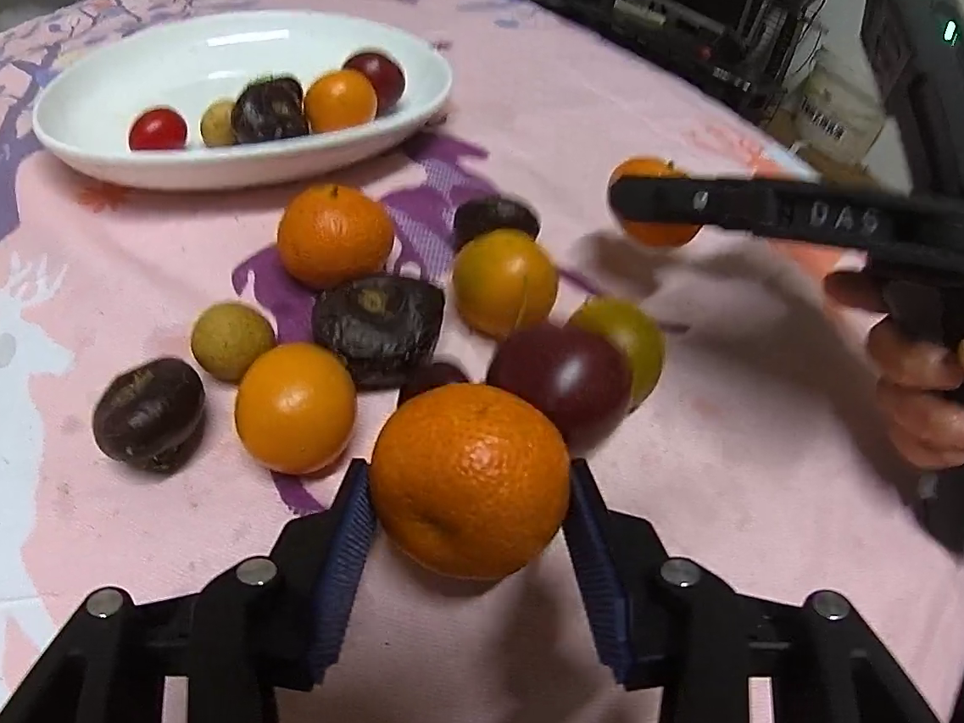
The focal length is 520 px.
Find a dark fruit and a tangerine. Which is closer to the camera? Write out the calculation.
Dark fruit: pixel (381, 325), depth ≈ 16.2 cm
Tangerine: pixel (466, 462), depth ≈ 10.3 cm
Comparison: 10.3 < 16.2
Closer: tangerine
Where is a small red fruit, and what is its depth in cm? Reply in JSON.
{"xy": [156, 129], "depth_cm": 19.9}
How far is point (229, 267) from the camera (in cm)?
19.1
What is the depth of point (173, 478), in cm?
13.4
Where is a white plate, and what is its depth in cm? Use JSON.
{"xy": [188, 64], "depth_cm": 29.8}
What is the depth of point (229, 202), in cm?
21.4
